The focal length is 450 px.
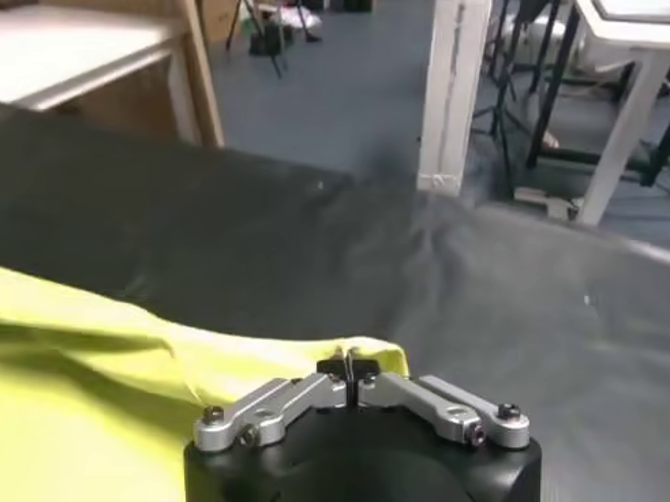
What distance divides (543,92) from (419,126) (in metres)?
0.942

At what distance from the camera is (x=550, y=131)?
2.540 metres

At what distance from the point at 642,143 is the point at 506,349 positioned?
98.50 inches

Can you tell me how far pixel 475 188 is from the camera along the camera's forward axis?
202.8 cm

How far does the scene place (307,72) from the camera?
3.264 m

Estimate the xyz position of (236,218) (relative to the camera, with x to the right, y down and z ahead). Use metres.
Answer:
(-0.104, -0.034, 0.471)

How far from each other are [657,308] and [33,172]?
68.0 centimetres

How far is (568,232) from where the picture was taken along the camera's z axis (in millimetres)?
454

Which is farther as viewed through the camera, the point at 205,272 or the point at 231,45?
the point at 231,45

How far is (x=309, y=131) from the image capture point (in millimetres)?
2498

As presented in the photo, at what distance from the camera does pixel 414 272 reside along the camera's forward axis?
41.0 cm

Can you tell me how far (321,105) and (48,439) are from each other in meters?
2.710

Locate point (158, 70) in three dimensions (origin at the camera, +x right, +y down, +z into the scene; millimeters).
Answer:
(-478, -490, 1211)

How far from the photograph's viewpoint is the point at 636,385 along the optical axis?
31.8cm

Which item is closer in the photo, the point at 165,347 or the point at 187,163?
the point at 165,347

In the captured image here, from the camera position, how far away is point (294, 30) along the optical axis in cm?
399.1

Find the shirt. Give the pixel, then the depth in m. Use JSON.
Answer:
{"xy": [23, 397], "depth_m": 0.302}

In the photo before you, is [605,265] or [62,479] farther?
[605,265]
